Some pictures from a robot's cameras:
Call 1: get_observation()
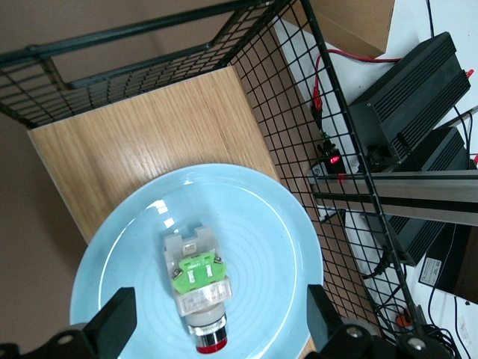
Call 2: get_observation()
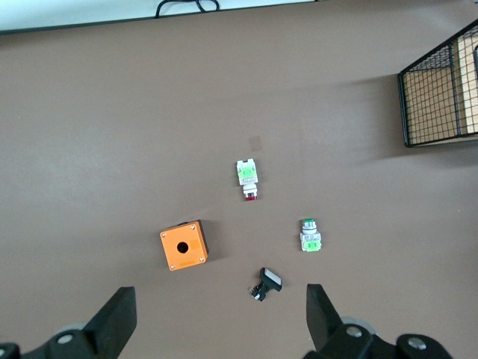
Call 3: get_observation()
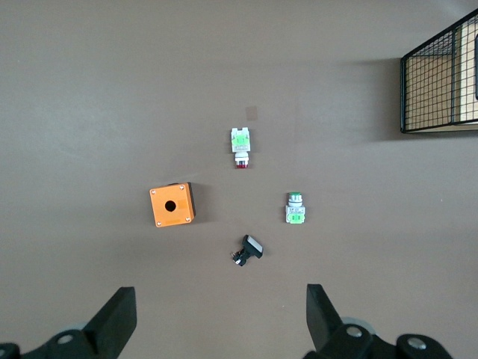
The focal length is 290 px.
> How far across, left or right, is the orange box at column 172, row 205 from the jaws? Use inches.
Maybe 5.0 inches left.
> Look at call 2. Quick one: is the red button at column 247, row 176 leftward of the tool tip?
No
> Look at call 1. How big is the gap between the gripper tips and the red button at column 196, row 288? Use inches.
1.1 inches.
